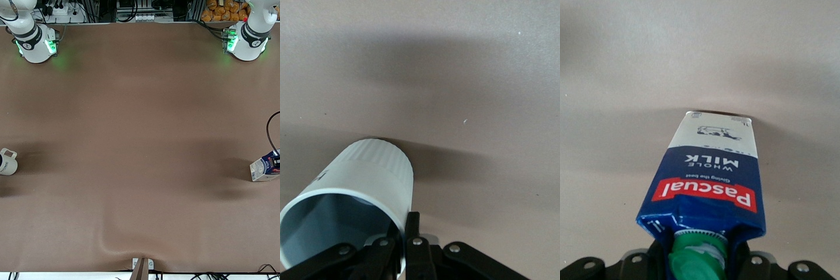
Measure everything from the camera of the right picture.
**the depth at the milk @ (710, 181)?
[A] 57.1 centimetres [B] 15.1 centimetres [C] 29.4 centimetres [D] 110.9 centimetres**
B

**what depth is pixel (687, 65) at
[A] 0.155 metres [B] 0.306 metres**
B

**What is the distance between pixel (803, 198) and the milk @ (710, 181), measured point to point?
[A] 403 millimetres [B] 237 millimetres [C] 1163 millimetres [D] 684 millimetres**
B

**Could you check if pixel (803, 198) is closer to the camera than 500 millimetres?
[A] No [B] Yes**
B

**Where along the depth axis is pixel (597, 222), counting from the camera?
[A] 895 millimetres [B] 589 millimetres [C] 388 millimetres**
C

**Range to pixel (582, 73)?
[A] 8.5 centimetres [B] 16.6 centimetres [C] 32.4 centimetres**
C

